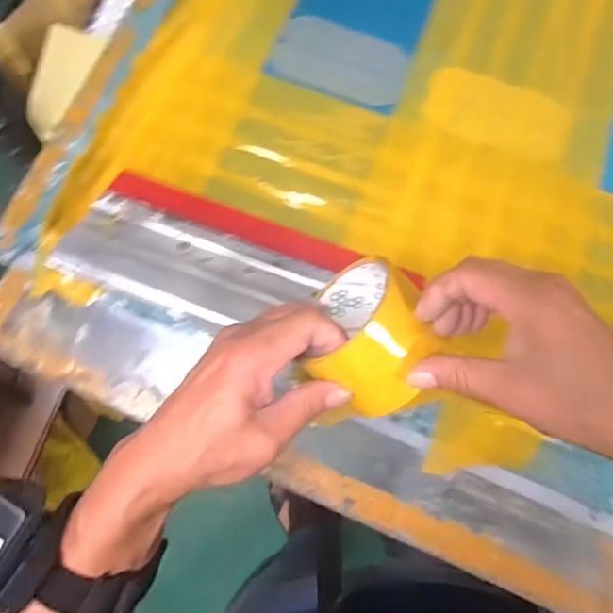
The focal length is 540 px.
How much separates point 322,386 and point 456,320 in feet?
0.303

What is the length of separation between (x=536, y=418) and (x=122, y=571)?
0.770 feet

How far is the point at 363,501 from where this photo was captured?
52.5 centimetres

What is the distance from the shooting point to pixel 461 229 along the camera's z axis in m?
0.554

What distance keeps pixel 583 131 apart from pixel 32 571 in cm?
61.0

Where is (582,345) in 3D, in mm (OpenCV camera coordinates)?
(139, 17, 272)

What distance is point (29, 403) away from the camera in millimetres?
894

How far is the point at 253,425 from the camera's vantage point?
0.306 meters

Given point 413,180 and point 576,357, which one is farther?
point 413,180

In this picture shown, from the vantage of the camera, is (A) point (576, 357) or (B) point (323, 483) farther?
(B) point (323, 483)

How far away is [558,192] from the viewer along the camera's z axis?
21.25 inches

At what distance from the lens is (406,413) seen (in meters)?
0.511

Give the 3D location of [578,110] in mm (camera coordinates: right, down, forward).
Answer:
(306, -221, 564)

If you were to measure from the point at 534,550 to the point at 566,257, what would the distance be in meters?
0.273

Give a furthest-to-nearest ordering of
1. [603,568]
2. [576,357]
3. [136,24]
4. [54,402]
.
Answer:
1. [54,402]
2. [136,24]
3. [603,568]
4. [576,357]

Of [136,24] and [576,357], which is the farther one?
[136,24]

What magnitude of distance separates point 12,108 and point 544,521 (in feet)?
3.543

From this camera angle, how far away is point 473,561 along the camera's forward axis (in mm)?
526

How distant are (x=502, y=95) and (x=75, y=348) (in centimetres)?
52.8

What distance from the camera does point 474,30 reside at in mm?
588

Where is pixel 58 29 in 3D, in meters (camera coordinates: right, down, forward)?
(-0.490, -0.551, 0.993)

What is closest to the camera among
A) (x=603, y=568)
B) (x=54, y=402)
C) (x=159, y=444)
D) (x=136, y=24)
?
(x=159, y=444)

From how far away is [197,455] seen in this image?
30.2 cm
